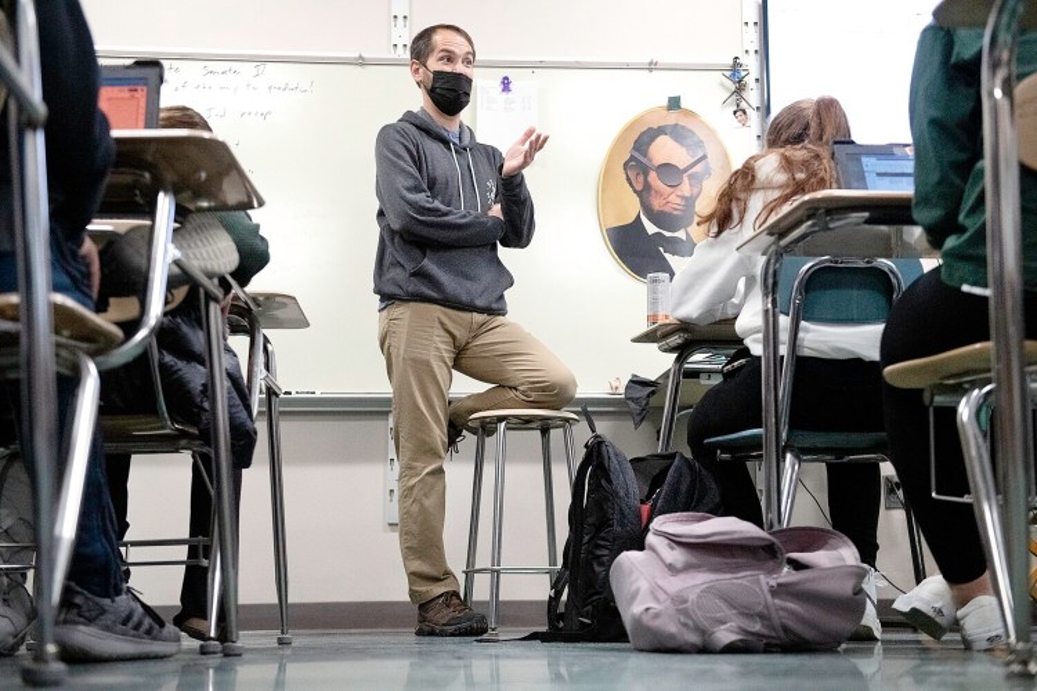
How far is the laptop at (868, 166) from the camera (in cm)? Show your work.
Edges: (834, 164), (913, 168)
Real span ≈ 15.5 cm
Span in the image = sqrt((913 - 834)^2 + (168 - 164)^2) = 79 px
Focal length ≈ 1270 px
Depth = focal length * real span / span in the image = 1270 * 15.5 / 79 = 249.2 cm
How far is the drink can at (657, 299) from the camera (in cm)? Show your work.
Edges: (658, 272), (658, 324)
Real span ≈ 15.1 cm
Span in the image = 324 - 272 = 52 px
Depth = focal length * real span / span in the image = 1270 * 15.1 / 52 = 368.8 cm
